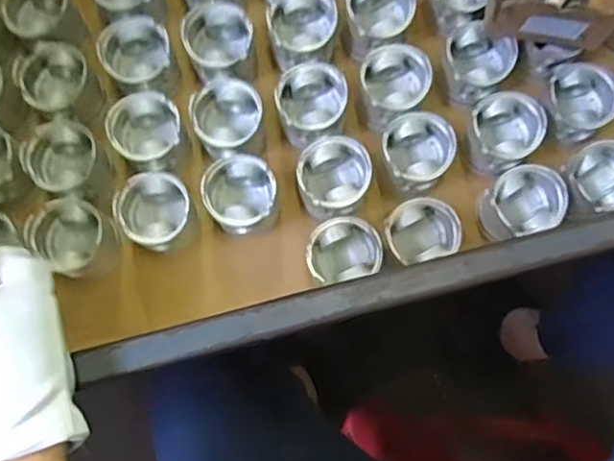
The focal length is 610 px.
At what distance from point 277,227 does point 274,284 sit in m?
0.079

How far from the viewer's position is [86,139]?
2.619ft

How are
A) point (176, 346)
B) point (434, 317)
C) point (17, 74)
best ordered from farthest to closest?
point (434, 317) → point (17, 74) → point (176, 346)

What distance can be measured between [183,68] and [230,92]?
0.124 meters

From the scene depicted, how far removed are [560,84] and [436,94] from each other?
166 mm

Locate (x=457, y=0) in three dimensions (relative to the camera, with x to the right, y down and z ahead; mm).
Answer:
(206, -315, 824)

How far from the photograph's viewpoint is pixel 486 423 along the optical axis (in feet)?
2.934

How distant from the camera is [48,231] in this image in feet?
2.557

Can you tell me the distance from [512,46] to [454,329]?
0.416 m

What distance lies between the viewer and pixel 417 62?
2.647 ft

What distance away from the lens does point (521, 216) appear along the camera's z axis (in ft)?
2.640

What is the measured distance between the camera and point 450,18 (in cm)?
84.9

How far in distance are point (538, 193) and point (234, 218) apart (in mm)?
402

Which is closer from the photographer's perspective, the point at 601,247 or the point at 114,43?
the point at 601,247

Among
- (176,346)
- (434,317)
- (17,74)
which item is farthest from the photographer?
(434,317)

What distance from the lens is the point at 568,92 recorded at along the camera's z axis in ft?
2.700

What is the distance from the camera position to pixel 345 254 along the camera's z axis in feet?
2.607

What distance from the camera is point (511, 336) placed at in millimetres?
890

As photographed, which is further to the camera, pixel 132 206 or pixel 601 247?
pixel 132 206

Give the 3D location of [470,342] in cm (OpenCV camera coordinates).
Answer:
(24.7, 16.9, 91.3)

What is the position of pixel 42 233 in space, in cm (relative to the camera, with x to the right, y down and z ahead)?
(-33.6, 0.4, 77.2)

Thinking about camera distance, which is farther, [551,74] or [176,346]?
[551,74]

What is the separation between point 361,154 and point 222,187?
189 mm
